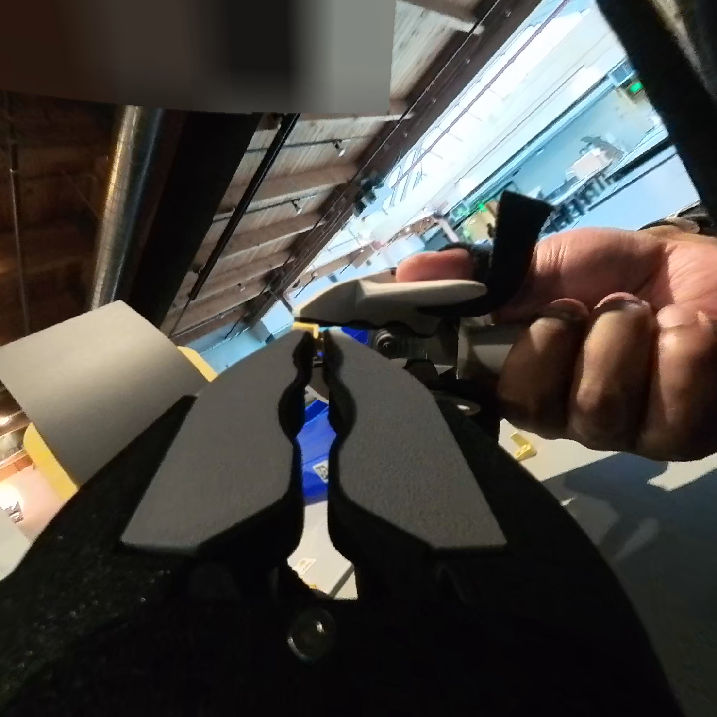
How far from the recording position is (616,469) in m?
0.252

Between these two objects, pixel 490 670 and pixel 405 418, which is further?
pixel 405 418

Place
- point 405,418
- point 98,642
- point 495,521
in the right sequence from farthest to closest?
1. point 405,418
2. point 495,521
3. point 98,642

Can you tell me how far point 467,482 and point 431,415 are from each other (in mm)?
19

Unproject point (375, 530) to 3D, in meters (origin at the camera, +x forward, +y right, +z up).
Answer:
(0.066, 0.003, -0.029)

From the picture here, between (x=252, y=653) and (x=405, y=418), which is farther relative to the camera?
(x=405, y=418)

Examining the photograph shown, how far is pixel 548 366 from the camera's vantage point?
0.157 m

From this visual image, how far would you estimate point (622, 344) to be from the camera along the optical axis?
14.8 centimetres

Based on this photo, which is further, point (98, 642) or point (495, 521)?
point (495, 521)

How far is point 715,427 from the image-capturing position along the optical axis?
0.471ft

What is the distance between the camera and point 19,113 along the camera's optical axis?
2275mm

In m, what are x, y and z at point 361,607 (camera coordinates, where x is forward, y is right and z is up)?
(0.052, 0.000, -0.033)

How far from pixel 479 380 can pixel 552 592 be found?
0.129 metres

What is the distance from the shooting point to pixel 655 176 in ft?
11.642

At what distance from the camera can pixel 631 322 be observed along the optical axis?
14.9cm

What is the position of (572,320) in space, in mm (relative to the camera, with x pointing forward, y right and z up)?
(158, 80, 14)

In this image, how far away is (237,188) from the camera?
191.20 inches

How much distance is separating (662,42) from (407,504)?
0.114 metres

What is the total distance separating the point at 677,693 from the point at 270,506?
0.534ft

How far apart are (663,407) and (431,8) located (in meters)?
5.376

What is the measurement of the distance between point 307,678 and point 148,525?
0.115 ft

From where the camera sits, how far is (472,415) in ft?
0.532

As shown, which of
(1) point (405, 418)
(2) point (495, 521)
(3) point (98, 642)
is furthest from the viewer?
(1) point (405, 418)
